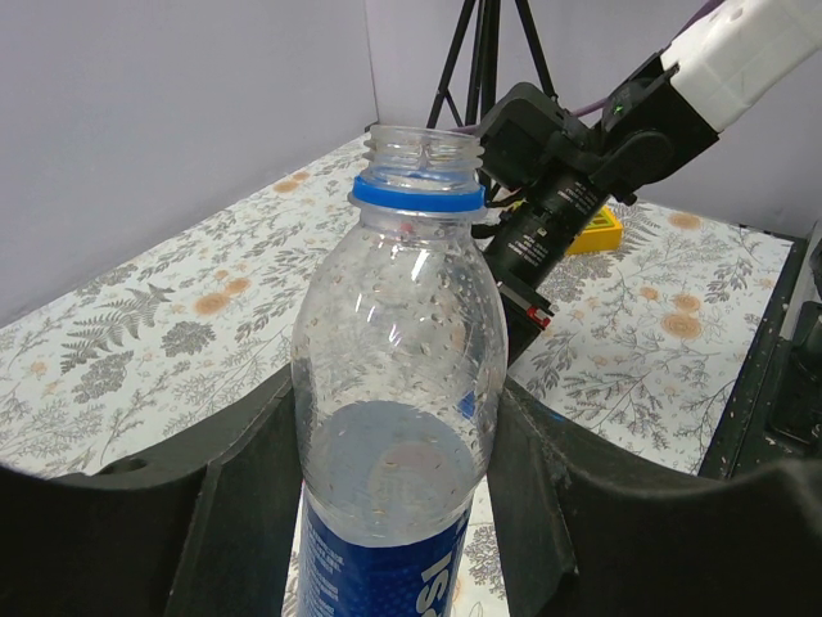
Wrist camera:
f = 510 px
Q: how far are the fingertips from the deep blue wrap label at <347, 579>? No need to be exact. About 6 cm.
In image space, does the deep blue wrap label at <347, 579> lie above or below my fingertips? Below.
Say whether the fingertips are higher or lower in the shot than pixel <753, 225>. Lower.
